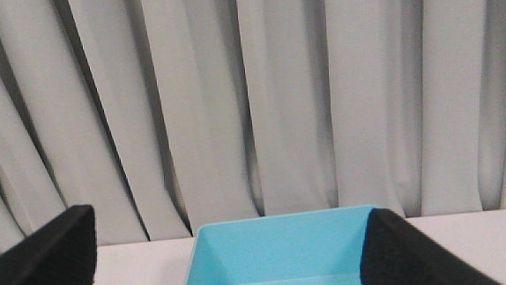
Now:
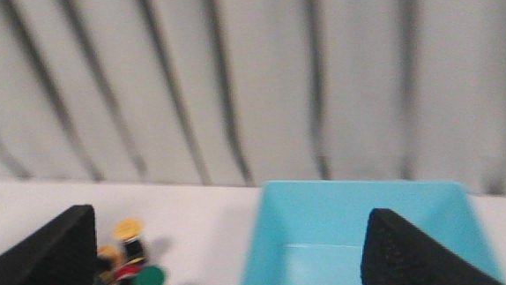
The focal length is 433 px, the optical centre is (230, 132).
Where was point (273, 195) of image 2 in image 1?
[208, 238]
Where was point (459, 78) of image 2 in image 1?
[363, 112]
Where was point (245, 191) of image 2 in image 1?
[184, 242]
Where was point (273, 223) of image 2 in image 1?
[211, 267]
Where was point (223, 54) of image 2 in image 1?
[151, 108]
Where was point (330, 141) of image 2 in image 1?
[260, 182]
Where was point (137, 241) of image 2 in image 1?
out of view
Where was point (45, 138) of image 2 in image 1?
out of view
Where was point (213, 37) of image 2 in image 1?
[140, 93]
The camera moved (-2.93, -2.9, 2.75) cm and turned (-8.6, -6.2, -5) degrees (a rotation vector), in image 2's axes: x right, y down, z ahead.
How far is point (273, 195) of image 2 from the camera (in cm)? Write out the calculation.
In image 1: (208, 238)
Lens distortion: small
Without the rotation = (208, 238) rotated by (8.6, 6.2, 5) degrees = (249, 171)
Disparity in x = 249 − 273 = -24 px
Pixels from centre = 249 − 230 = 19 px
Depth = (focal length × move right − pixels from centre × move ahead) / disparity = (433 × (-2.93) − 19 × 2.75) / (-24) = (-1268.69 − 52.25) / (-24) = -1320.94 / (-24) = 55.0 cm
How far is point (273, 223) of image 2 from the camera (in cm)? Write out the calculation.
In image 1: (211, 267)
Lens distortion: small
Without the rotation = (211, 267) rotated by (8.6, 6.2, 5) degrees = (249, 198)
Disparity in y = 198 − 223 = -25 px
Pixels from centre = 198 − 132 = 66 px
Depth = (focal length × move down − pixels from centre × move ahead) / disparity = (433 × (-2.9) − 66 × 2.75) / (-25) = (-1255.7 − 181.5) / (-25) = -1437.2 / (-25) = 57.5 cm
